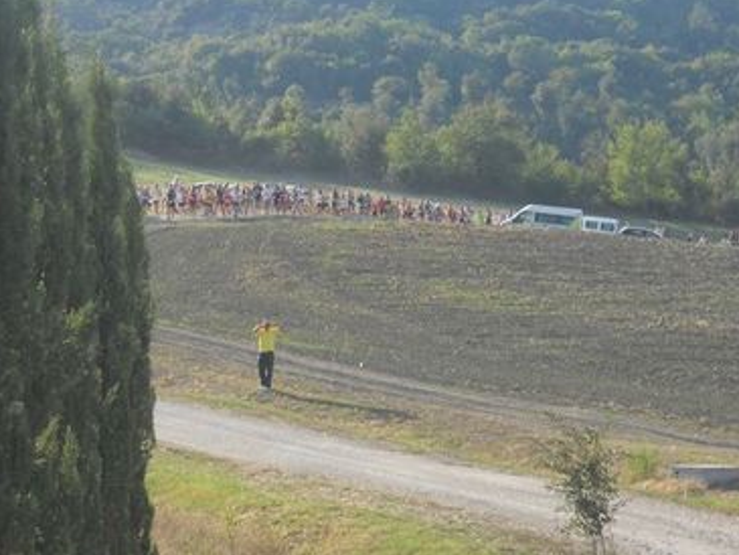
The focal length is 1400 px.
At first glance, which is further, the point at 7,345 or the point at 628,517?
the point at 628,517

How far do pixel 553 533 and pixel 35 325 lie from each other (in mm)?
13312

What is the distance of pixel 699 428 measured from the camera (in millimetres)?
31591

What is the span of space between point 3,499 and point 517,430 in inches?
857

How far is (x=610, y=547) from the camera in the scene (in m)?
18.8

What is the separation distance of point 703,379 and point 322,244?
20.6m

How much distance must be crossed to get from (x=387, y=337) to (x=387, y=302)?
17.3 feet

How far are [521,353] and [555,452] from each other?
23020 millimetres

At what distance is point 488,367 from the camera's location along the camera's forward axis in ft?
125

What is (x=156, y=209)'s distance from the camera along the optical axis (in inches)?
2406

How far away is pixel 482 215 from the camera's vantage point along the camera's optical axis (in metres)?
70.6

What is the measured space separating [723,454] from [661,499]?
497 cm

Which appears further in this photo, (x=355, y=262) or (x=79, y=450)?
(x=355, y=262)

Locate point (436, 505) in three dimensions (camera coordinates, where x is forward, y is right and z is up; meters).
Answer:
(22.00, 1.05, -3.58)

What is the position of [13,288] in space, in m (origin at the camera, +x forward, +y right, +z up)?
(7.94, -2.04, -0.06)

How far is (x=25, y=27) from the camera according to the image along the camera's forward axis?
8.94 m

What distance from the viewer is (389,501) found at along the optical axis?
73.3 ft

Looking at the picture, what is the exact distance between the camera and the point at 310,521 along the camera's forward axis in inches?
832

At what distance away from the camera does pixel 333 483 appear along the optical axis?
24062 mm

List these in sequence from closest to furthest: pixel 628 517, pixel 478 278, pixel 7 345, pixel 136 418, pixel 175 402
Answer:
pixel 7 345, pixel 136 418, pixel 628 517, pixel 175 402, pixel 478 278

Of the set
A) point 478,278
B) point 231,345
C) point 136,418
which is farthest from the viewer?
point 478,278

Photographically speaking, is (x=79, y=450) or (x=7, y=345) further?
(x=79, y=450)

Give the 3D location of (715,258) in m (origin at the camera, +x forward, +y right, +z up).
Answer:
(56.51, 13.83, 0.77)
